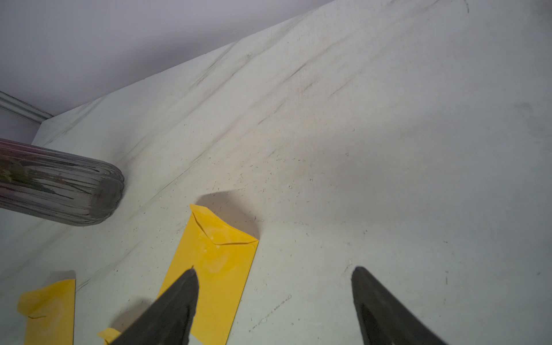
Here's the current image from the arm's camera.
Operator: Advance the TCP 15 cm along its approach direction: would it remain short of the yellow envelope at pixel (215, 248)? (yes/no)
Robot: No
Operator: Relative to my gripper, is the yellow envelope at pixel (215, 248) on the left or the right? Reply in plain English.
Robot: In this image, the yellow envelope at pixel (215, 248) sits on the gripper's left.
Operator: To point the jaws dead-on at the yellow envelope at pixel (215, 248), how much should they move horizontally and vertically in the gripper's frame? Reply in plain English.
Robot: To line the gripper up with the yellow envelope at pixel (215, 248) in its own frame, it should move 7.1 cm left and 9.8 cm down.
